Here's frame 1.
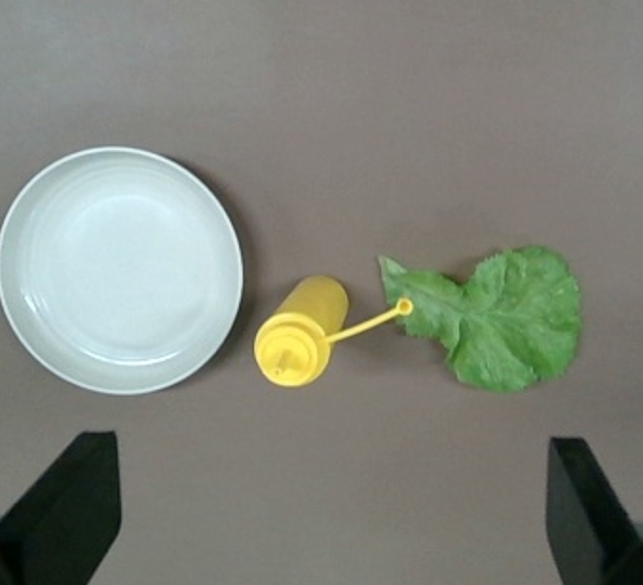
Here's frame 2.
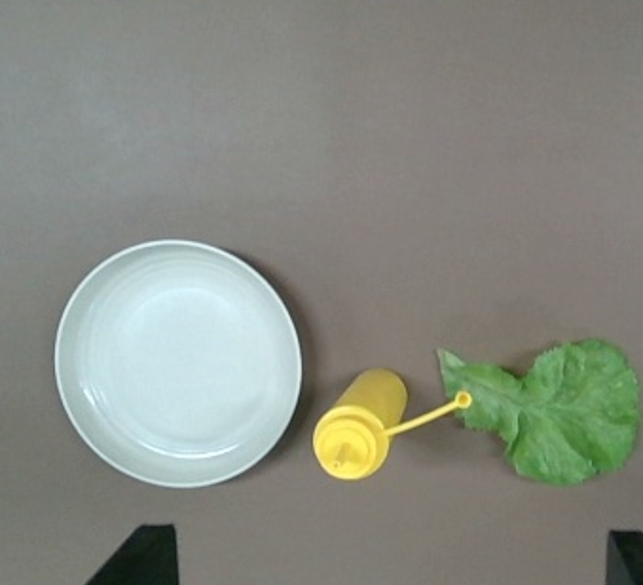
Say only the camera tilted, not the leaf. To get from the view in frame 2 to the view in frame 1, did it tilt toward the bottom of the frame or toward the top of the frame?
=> toward the bottom of the frame
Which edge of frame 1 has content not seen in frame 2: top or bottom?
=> bottom
